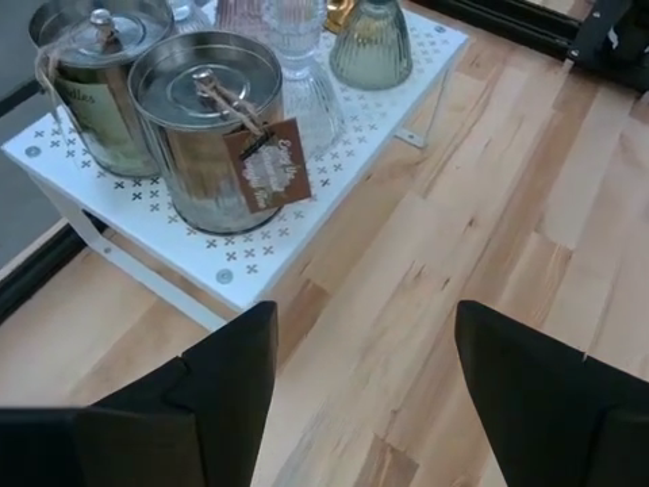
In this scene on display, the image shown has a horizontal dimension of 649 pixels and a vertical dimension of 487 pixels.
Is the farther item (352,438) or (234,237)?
(352,438)

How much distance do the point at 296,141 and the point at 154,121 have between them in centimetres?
7.0

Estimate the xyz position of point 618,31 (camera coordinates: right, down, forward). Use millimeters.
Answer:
(392, -282, 575)

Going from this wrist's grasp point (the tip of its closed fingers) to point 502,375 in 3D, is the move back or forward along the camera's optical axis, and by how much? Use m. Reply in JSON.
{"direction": "back", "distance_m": 0.026}

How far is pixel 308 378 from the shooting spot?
1.259 ft

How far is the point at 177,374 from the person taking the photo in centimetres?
6.8

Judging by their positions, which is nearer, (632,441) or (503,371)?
(632,441)

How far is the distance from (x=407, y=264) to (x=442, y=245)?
0.161 ft

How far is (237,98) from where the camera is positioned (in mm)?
226

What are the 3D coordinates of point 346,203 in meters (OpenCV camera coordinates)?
(0.026, -0.045, 0.499)

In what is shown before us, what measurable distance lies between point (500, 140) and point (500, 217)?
134 mm

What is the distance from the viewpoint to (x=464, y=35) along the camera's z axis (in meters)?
0.43

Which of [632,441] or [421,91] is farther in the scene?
[421,91]

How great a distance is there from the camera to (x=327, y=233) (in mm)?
475

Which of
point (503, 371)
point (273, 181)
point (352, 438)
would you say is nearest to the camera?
point (503, 371)

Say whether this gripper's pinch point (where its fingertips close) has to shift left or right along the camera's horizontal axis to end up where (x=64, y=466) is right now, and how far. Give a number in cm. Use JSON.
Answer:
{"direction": "left", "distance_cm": 3.3}

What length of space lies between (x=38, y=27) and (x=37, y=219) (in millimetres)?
1404

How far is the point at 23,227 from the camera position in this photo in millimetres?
1405

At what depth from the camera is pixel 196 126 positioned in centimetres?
21.1

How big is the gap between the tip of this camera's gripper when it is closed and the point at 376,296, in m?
0.33

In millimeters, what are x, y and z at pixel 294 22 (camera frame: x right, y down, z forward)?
(-19, -142, 281)

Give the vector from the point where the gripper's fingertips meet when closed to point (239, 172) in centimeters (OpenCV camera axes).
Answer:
(-5.5, -5.7, 11.8)

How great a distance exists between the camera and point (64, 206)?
1.279 ft

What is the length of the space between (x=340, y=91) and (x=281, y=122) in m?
0.17

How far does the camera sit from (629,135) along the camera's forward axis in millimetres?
602

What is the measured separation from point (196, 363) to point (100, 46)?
243 millimetres

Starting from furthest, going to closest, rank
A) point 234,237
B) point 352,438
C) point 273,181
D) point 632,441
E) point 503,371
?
point 352,438, point 234,237, point 273,181, point 503,371, point 632,441
